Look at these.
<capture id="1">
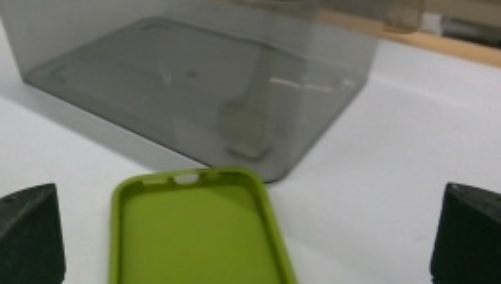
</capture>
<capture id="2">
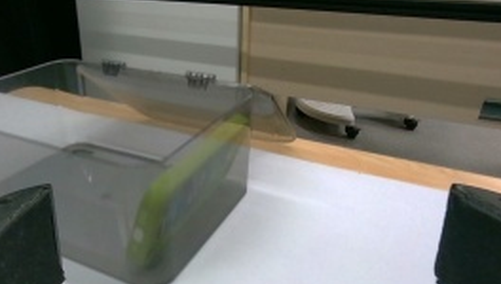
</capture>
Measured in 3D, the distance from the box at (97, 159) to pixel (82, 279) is 9.8 centimeters.
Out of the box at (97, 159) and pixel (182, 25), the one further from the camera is pixel (182, 25).
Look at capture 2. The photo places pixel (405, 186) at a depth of 41.4 centimeters.
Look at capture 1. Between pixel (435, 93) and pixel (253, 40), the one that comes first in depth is pixel (253, 40).
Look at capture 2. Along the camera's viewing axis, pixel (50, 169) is 25.8 centimeters out.
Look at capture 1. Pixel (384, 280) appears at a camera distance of 18.0 centimeters.
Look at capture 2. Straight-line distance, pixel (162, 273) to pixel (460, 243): 21.5 centimeters.
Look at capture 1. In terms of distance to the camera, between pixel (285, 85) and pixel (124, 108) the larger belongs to pixel (124, 108).
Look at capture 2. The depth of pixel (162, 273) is 26.6 centimeters.
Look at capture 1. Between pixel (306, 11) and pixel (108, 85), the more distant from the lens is pixel (108, 85).
